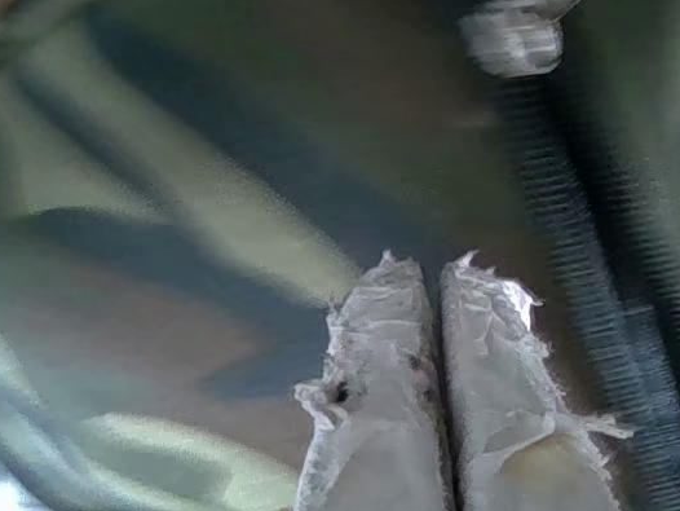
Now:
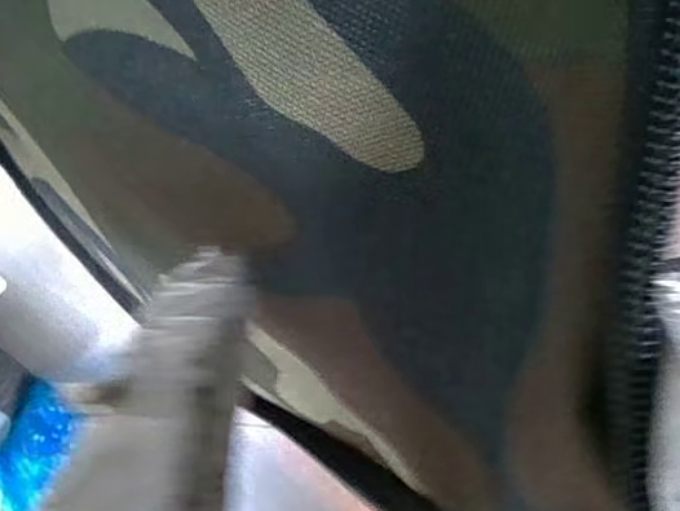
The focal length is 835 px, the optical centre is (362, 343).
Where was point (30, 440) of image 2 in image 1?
out of view
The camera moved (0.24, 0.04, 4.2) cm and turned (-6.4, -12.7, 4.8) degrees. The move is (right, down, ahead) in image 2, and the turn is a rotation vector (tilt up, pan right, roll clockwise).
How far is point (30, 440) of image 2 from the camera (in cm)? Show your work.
Same point in image 1: out of view, so can't triangulate
Depth: about 203.4 cm
